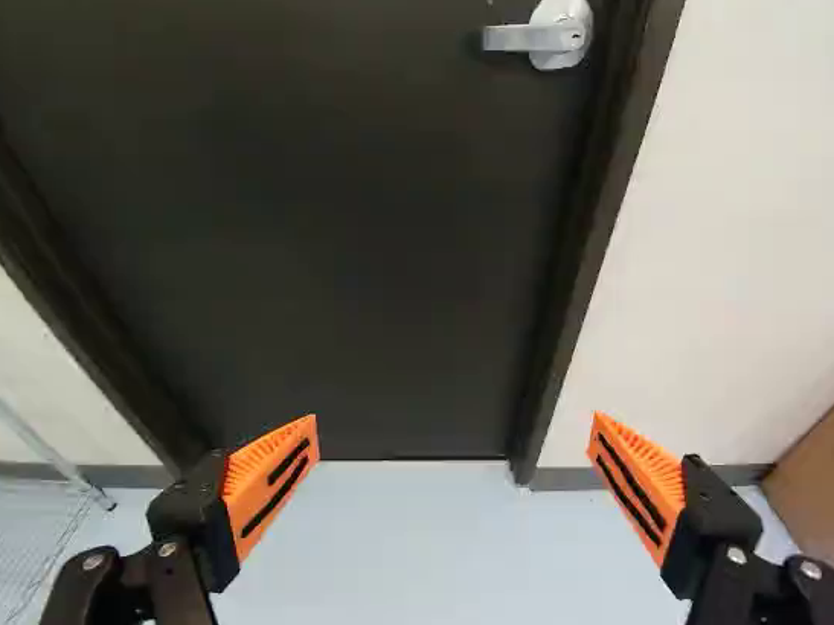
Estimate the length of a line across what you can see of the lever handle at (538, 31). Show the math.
Actual size: about 13.7 cm
Endpoints: (482, 31), (592, 31)
Apparent size = 592 - 482 = 110 px
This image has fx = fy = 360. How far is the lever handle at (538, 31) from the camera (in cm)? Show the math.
Depth = focal length * actual size / apparent size = 360 * 13.7 / 110 = 44.8 cm
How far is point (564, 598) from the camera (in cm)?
86.7
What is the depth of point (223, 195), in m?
0.63
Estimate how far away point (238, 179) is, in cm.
61.1
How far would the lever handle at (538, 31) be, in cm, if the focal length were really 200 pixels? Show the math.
Depth = focal length * actual size / apparent size = 200 * 13.7 / 110 = 24.9 cm
